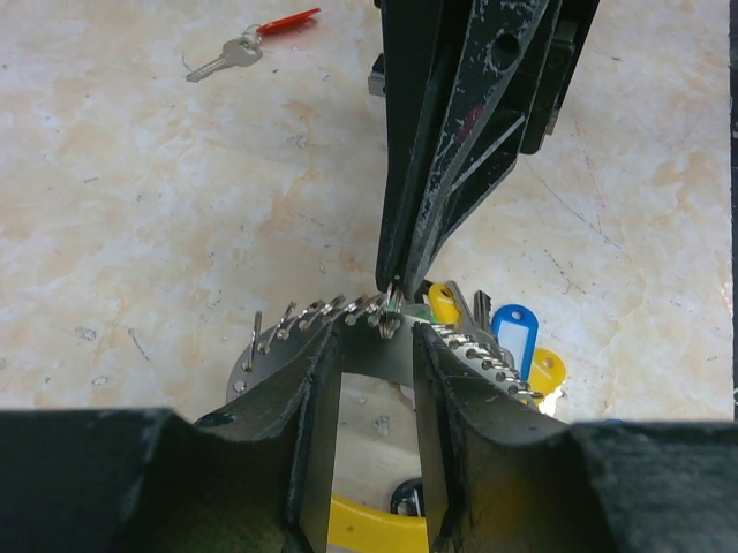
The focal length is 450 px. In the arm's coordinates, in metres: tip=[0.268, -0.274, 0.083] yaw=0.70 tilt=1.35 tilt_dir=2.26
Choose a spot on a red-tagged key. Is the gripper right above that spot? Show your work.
Red-tagged key: pixel (295, 20)
Where the gripper would land: (377, 345)
Gap right in the picture: about -0.055 m
Gap up in the picture: about 0.244 m
Picture right, in the arm's axes = (cos(yaw), sin(yaw)) = (cos(0.70), sin(0.70)) = (0.765, 0.644)
Picture up, in the arm's axes = (-sin(yaw), cos(yaw)) = (-0.644, 0.765)
Move = gap right * picture right + gap up * picture up = -0.055 * (0.765, 0.644) + 0.244 * (-0.644, 0.765) = (-0.199, 0.151) m
Target = tip + move = (0.268, -0.274) + (-0.199, 0.151) = (0.069, -0.123) m
Length of the move = sqrt((-0.199)^2 + 0.151^2) = 0.250 m
Lined up (within 0.02 m)? 0.250 >= 0.02, so no
